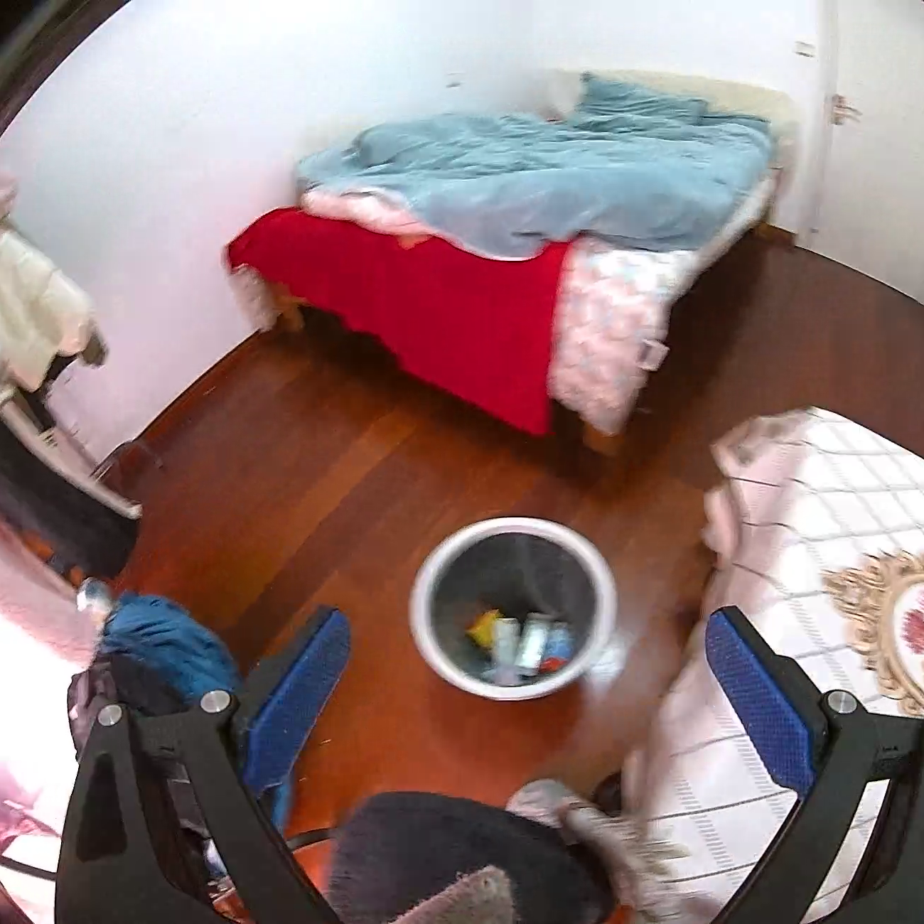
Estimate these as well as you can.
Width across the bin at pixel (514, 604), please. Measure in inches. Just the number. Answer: 10.0
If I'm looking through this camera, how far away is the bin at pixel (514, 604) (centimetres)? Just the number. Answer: 71.5
